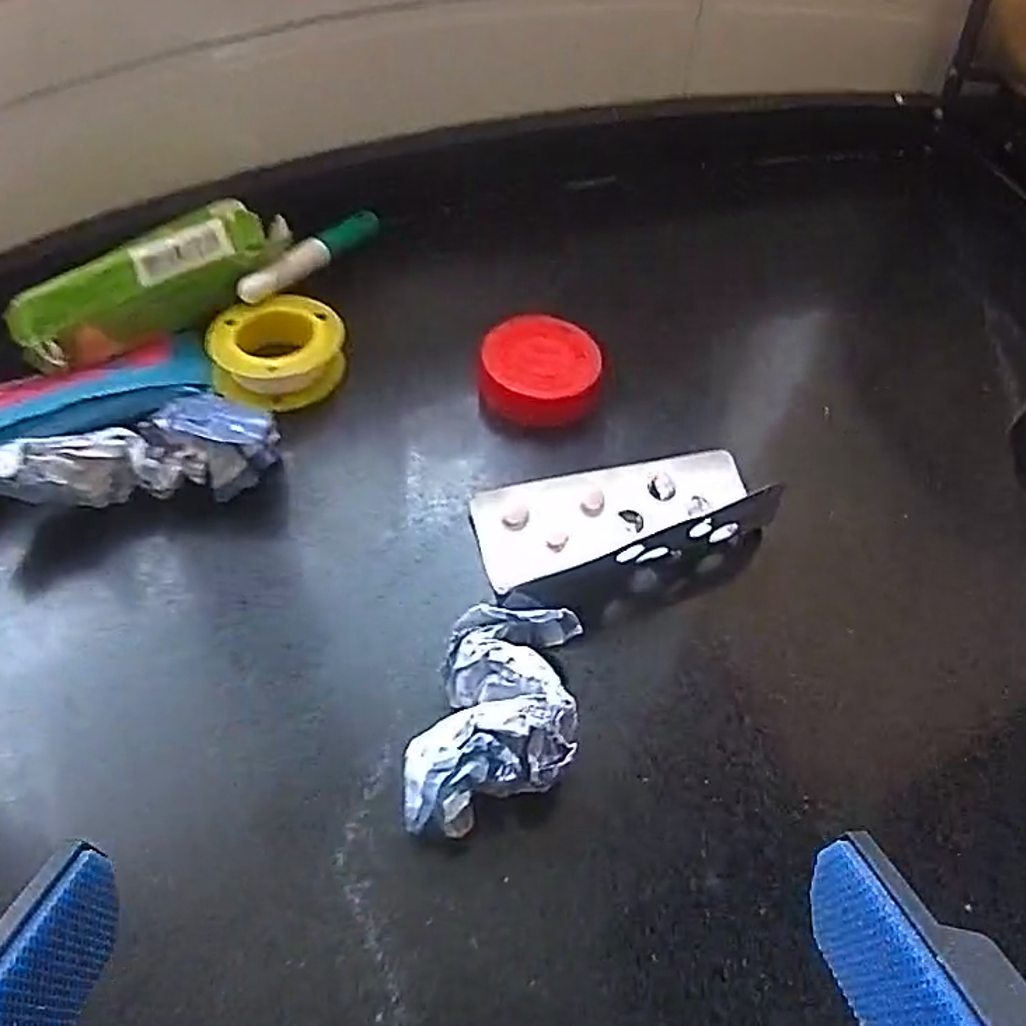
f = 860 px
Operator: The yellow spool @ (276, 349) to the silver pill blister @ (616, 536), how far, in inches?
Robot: 7 in
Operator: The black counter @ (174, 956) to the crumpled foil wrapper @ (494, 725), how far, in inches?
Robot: 5 in
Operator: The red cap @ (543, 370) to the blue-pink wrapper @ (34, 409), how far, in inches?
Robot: 8 in
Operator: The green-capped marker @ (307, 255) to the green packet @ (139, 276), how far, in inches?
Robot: 3 in
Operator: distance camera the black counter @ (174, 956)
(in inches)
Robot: 9 in
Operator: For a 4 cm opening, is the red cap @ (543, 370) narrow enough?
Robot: nope
